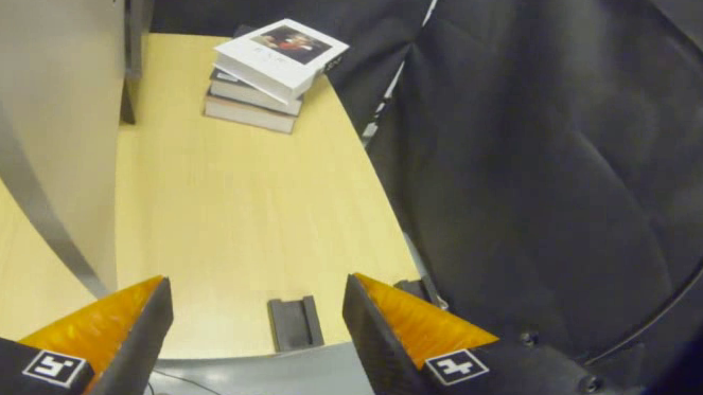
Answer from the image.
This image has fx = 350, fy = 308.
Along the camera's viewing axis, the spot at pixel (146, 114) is 0.466 metres out.
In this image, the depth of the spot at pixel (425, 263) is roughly 1.283 metres.
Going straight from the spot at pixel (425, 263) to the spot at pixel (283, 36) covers 1.040 metres.
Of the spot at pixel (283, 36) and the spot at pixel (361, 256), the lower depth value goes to the spot at pixel (361, 256).
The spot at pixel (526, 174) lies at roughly 0.827 metres from the camera.
